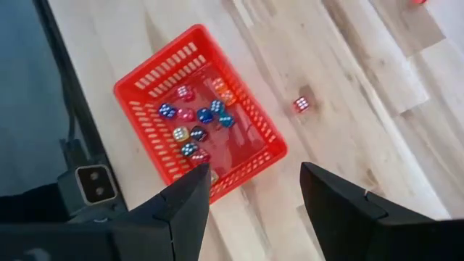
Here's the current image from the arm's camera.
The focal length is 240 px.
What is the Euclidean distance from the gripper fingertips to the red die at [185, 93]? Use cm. ~18.5 cm
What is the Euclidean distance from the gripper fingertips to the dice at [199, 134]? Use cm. ~16.5 cm
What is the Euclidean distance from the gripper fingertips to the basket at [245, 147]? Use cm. ~15.8 cm
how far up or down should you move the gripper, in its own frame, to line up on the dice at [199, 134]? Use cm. 4.2 cm down
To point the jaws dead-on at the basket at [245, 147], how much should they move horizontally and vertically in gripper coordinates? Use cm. 0.1 cm left, then 5.6 cm down
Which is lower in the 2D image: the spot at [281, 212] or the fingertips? the spot at [281, 212]
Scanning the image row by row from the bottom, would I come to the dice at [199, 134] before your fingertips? no
